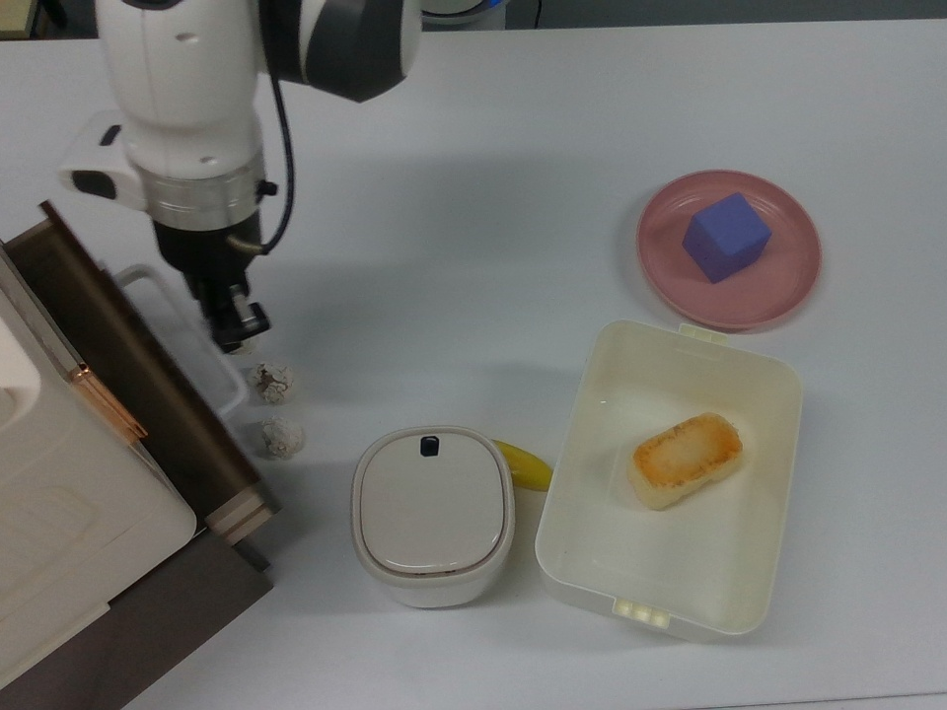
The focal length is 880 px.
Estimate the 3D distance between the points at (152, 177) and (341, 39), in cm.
14.7
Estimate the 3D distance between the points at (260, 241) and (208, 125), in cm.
13.6
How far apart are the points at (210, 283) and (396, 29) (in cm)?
24.2
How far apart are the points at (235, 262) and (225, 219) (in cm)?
5.2
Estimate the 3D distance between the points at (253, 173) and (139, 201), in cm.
7.6
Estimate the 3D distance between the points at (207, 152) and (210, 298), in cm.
16.2
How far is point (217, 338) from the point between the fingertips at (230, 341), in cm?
1.6
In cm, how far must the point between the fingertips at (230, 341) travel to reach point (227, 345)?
2.0
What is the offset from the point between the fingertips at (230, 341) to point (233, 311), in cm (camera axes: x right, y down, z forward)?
1.6, -2.4, -4.1
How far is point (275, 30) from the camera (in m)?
0.552
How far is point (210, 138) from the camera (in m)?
0.535
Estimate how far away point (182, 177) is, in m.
0.548
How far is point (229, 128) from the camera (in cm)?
53.9
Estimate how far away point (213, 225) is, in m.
0.588
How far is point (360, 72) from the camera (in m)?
0.568
